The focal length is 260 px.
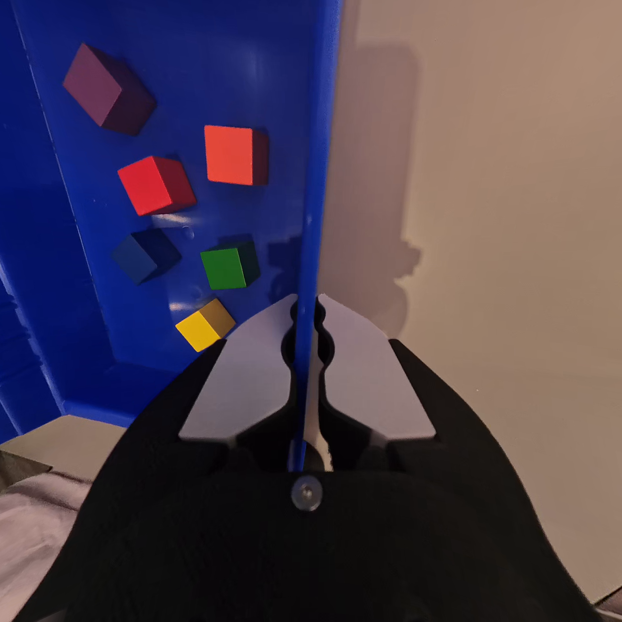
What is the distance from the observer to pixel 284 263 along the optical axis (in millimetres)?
175

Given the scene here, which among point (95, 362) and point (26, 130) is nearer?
point (26, 130)

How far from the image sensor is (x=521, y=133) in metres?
0.131

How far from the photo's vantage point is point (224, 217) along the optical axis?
0.170 metres

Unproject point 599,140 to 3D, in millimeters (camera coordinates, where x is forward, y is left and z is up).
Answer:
(126, -140, 83)

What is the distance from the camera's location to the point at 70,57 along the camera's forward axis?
15.1 centimetres

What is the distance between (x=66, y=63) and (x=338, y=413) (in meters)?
0.242

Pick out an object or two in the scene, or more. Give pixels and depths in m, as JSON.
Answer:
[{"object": "blue plastic bin", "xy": [319, 168], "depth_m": 0.072}, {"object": "beige tabletop", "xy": [488, 235], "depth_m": 0.152}]

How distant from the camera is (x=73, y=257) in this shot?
0.194 m

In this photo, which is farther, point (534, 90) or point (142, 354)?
point (142, 354)

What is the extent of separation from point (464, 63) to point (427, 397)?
0.510ft

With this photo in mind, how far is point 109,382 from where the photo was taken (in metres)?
0.223

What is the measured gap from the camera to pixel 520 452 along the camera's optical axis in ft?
0.684

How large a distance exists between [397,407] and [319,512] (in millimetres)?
34

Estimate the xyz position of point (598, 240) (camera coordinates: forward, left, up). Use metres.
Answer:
(0.143, -0.157, 0.039)

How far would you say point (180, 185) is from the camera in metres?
0.157

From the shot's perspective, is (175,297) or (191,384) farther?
(175,297)

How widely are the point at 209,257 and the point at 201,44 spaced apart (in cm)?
11.1
